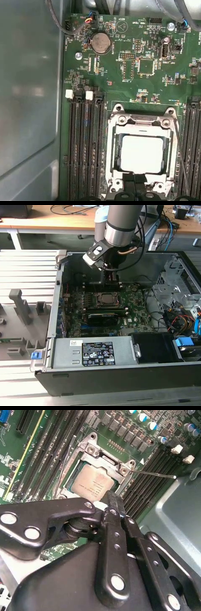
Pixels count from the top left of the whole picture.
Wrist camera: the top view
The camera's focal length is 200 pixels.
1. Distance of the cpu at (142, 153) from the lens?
20.6 centimeters.
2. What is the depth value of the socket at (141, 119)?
20.6 centimeters.
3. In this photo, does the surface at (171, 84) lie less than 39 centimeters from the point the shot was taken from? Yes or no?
Yes.
